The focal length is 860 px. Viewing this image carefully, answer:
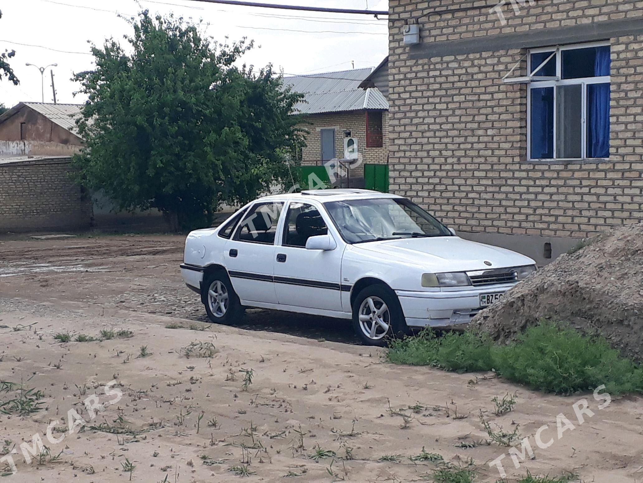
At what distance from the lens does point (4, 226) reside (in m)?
26.7

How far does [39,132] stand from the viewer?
34.5 metres

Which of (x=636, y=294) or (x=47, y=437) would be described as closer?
(x=47, y=437)

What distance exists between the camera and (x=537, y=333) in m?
6.62

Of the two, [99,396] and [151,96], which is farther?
[151,96]

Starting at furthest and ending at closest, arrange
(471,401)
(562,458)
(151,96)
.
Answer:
(151,96)
(471,401)
(562,458)

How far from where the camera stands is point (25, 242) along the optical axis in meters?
23.5

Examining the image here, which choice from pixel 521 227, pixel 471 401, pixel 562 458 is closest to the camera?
pixel 562 458

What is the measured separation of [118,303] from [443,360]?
6481mm

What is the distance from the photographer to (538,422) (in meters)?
5.31

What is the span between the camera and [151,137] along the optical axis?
80.6ft

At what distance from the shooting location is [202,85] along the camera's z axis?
24859 mm

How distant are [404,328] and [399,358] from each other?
1020mm

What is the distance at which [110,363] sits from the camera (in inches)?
289

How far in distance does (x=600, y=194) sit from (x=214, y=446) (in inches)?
318

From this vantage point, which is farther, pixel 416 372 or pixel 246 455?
pixel 416 372

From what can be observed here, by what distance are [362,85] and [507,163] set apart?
22.3 meters

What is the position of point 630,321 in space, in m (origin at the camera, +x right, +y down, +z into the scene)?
(2.33, 0.60, 6.50)

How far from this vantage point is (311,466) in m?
4.70

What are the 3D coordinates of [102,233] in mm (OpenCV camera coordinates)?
(-6964, -253, 27500)

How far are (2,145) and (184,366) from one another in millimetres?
28117

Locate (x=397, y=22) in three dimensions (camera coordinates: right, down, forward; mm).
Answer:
(1189, -3432, 13531)

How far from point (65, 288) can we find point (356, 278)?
272 inches
